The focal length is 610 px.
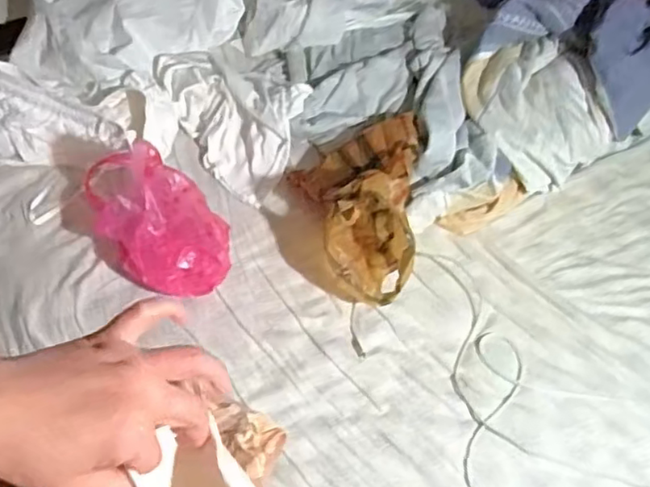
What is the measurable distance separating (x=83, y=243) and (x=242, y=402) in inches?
13.80

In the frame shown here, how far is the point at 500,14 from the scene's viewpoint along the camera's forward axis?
40.04 inches

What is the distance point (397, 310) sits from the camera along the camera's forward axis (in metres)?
0.885

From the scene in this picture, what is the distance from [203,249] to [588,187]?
652 mm

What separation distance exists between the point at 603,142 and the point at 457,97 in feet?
0.872

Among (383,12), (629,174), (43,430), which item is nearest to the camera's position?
(43,430)

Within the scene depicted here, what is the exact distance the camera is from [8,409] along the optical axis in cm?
30.8

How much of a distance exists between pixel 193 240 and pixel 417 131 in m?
0.393

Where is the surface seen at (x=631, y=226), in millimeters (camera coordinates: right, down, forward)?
(501, -27, 1000)

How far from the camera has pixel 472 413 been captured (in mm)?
812

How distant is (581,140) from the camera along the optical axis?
1.011m

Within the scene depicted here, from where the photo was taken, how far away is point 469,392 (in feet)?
2.713

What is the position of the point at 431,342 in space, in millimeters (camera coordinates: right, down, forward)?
(151, 140, 868)

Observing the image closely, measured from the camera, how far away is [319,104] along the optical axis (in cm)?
101.7

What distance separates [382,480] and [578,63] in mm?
777

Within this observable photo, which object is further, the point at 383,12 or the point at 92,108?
the point at 383,12

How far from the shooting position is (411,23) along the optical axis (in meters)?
1.136

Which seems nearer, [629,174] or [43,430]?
[43,430]

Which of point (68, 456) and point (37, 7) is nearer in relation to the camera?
point (68, 456)

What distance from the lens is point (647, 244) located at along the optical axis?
0.986 metres

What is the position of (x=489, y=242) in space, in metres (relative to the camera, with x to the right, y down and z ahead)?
(0.259, -0.002, 0.963)

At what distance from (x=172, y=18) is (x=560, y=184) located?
0.719 metres

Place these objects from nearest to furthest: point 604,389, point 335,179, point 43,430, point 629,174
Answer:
point 43,430, point 604,389, point 335,179, point 629,174
